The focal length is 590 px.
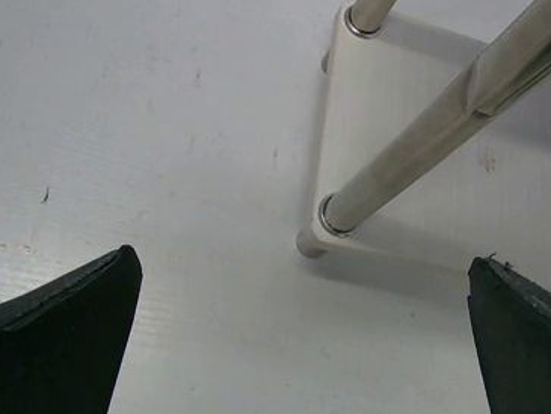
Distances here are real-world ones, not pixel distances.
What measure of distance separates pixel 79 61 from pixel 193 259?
0.561 feet

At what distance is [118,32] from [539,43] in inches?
13.86

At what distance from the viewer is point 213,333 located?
41.1 cm

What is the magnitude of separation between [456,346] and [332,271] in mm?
115

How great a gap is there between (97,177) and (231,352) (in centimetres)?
15.4

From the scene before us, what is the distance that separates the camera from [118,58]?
45.6cm

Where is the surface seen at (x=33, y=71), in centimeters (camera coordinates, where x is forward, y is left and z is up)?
(43.8, 17.3, 9.7)

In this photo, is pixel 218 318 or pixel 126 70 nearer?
pixel 218 318

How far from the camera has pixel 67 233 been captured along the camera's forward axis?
0.409 m

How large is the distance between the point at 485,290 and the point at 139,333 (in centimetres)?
30.8

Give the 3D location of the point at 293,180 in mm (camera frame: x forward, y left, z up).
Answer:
(460, -15, 21)

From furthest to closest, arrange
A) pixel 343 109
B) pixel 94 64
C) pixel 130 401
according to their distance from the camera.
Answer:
pixel 94 64 → pixel 343 109 → pixel 130 401

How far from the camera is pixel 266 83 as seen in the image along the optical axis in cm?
48.0

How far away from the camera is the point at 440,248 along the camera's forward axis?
40.0 cm

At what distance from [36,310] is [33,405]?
1.6cm

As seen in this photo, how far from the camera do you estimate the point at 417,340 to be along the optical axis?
445mm

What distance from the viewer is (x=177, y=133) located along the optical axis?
1.474 ft

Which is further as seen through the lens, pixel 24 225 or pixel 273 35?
pixel 273 35

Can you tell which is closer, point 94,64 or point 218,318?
point 218,318

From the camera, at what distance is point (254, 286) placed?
428mm

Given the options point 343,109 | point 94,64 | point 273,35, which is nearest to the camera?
point 343,109

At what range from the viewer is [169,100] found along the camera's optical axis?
0.456 m

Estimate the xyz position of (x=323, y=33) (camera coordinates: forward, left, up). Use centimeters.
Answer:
(50.9, -4.2, 15.0)
